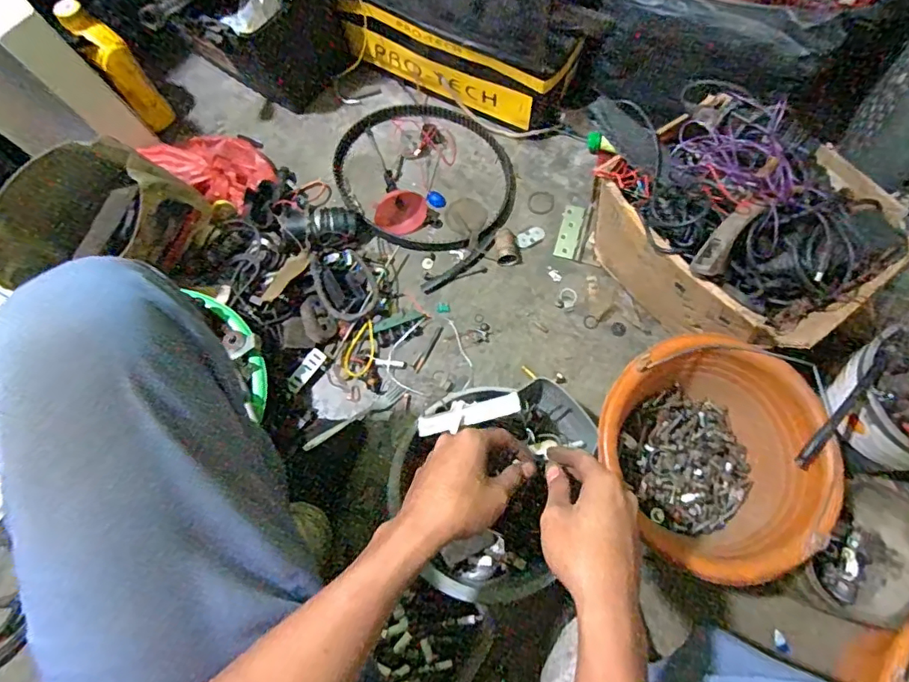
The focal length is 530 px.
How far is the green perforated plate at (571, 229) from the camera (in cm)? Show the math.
Endpoints: (575, 205), (564, 259)
True size ≈ 8.9 cm
Size in pixels = sqrt((575 - 564)^2 + (259 - 205)^2) = 55 px
Distance = focal length * true size / size in pixels = 530 * 8.9 / 55 = 85.8 cm
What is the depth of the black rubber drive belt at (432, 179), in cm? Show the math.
Endpoints: (359, 119), (483, 257)
True size ≈ 31.2 cm
Size in pixels = sqrt((483 - 359)^2 + (257 - 119)^2) = 186 px
Distance = focal length * true size / size in pixels = 530 * 31.2 / 186 = 88.9 cm
